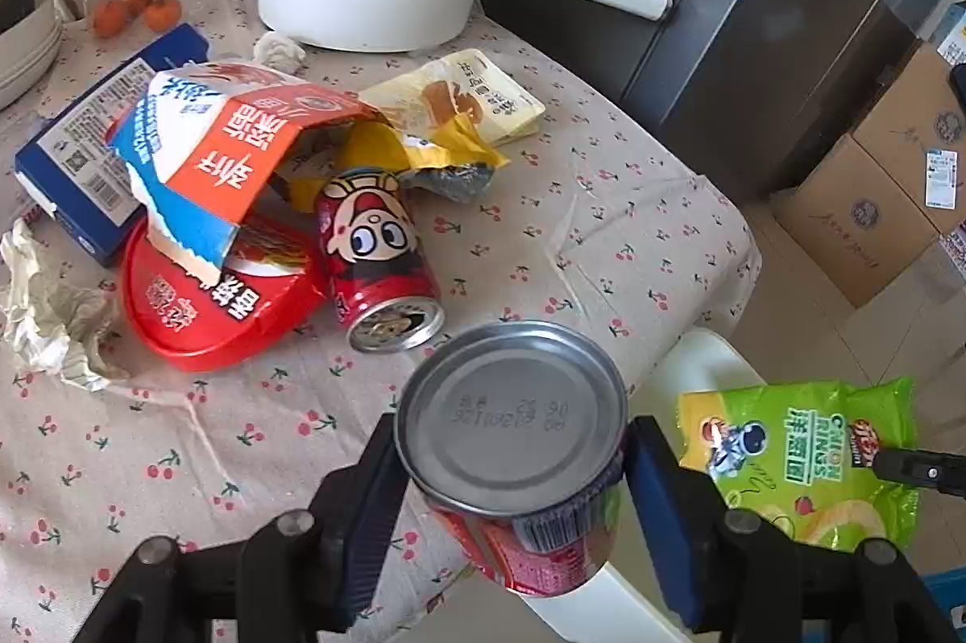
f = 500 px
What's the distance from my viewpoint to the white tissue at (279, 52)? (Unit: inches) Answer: About 12.8 in
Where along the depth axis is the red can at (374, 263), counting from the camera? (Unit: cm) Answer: About 21.4 cm
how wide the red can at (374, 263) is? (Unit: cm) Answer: About 4.6 cm
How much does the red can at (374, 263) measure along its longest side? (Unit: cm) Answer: About 9.4 cm
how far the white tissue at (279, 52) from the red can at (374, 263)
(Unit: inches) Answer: About 9.7 in
